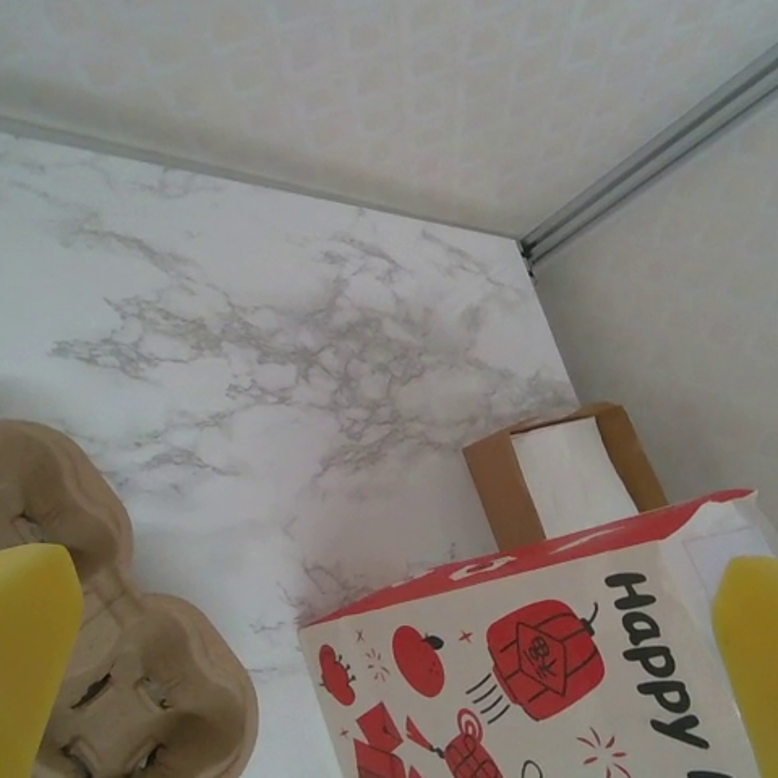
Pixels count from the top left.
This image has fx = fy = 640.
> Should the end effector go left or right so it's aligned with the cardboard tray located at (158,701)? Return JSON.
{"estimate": "left"}
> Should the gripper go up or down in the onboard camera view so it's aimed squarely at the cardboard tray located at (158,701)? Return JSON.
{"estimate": "down"}
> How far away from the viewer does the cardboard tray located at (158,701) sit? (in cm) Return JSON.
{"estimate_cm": 33.4}
